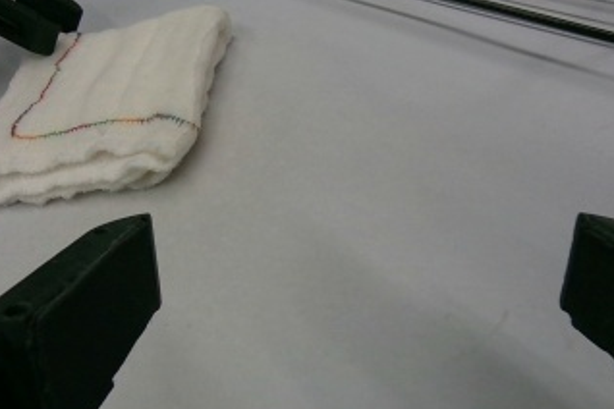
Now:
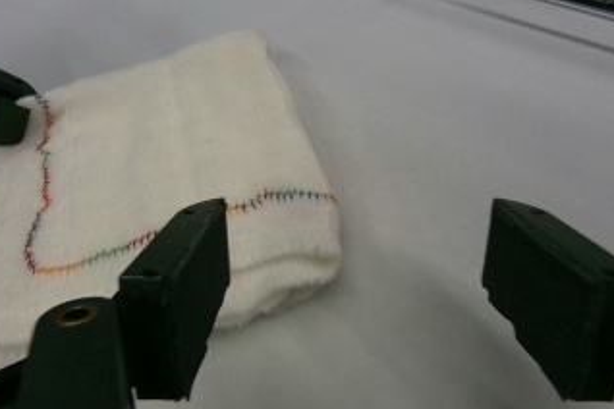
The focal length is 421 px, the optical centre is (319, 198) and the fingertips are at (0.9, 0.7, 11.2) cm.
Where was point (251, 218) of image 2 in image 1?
[143, 128]
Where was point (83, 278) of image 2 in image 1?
[37, 145]
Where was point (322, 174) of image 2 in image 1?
[195, 109]
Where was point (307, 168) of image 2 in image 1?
[185, 103]
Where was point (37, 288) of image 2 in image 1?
[10, 145]
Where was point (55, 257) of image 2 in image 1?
[26, 130]
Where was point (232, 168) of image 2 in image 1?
[146, 95]
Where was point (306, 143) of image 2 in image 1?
[193, 87]
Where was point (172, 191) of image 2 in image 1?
[106, 103]
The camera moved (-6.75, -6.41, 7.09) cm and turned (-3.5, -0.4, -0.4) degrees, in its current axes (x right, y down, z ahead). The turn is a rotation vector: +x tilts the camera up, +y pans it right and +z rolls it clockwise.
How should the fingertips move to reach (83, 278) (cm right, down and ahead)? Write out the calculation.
Same point in image 1: (37, 145)
Lens distortion: small
Corrected for the turn = (37, 145) rotated by (3.5, 0.4, 0.4) degrees = (39, 117)
Parallax in y = 117 - 278 = -161 px
Pixels from centre = 117 - 198 = -81 px
Depth = (focal length · move down - pixels from centre · move ahead) / parallax = (421 · (-6.41) - (-81) · 7.09) / (-161) = (-2698.61 - (-574.29)) / (-161) = -2124.32 / (-161) = 13.2 cm
Right of the camera = (x - centre x) · depth / focal length = (83 - 319) · 13.2 / 421 = -7.4 cm
Down from the camera = (y - centre y) · depth / focal length = (278 - 198) · 13.2 / 421 = 2.5 cm
From the fingertips = (right, down, depth) - fingertips = (-7.4, 2.5, 13.2) - (0.9, 0.7, 11.2) = (-8.3, 1.8, 2.0) cm
If I closed now, would that point be between the fingertips? no
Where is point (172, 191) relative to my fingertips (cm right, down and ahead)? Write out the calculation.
Same point in image 1: (106, 103)
Lens distortion: small
Corrected for the turn = (106, 103) rotated by (3.5, 0.4, 0.4) degrees = (107, 74)
Parallax in y = 74 - 191 = -117 px
Pixels from centre = 74 - 198 = -124 px
Depth = (focal length · move down - pixels from centre · move ahead) / parallax = (421 · (-6.41) - (-124) · 7.09) / (-117) = (-2698.61 - (-879.16)) / (-117) = -1819.45 / (-117) = 15.6 cm
Right of the camera = (x - centre x) · depth / focal length = (172 - 319) · 15.6 / 421 = -5.4 cm
Down from the camera = (y - centre y) · depth / focal length = (191 - 198) · 15.6 / 421 = -0.3 cm
From the fingertips = (right, down, depth) - fingertips = (-5.4, -0.3, 15.6) - (0.9, 0.7, 11.2) = (-6.3, -1.0, 4.4) cm
If I closed now, would that point be between the fingertips? no
